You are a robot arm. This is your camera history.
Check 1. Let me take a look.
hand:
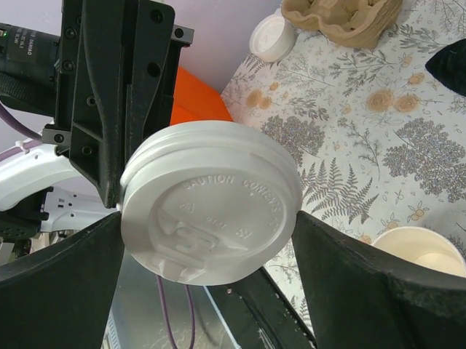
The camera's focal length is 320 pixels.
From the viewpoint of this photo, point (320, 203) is 53cm away.
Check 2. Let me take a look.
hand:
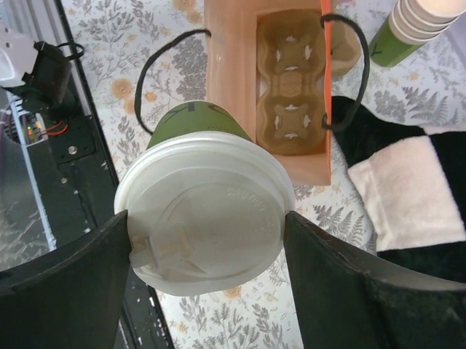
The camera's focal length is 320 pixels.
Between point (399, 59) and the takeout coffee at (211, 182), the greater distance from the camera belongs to point (399, 59).
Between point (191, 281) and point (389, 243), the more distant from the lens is point (389, 243).
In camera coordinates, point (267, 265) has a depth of 16cm.
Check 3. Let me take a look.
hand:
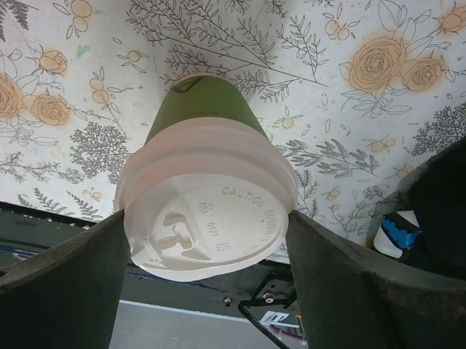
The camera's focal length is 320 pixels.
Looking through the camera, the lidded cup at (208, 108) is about 16cm away.
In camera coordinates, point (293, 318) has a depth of 47cm.
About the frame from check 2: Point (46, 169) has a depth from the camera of 51cm.
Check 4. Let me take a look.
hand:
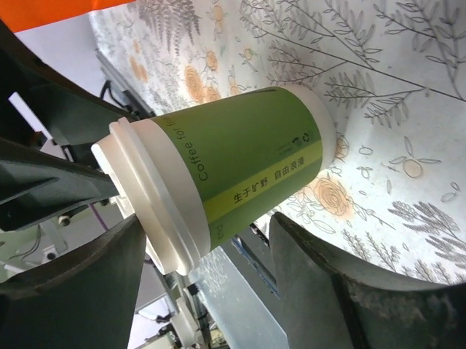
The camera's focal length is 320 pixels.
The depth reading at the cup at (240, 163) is 14cm.
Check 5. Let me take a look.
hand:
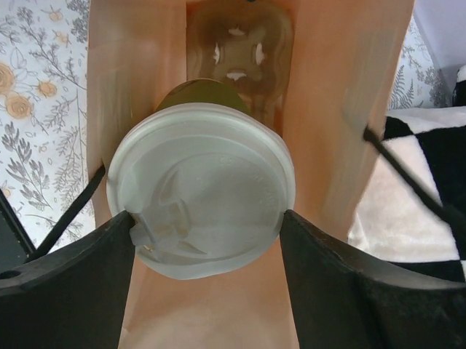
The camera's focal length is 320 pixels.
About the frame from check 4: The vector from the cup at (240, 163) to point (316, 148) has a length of 5cm.
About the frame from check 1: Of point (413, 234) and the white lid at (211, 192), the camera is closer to the white lid at (211, 192).
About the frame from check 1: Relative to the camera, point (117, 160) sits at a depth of 14cm.
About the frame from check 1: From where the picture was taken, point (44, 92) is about 24cm away.
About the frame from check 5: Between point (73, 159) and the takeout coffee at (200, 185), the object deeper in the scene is point (73, 159).
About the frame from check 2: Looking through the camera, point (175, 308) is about 49cm away.
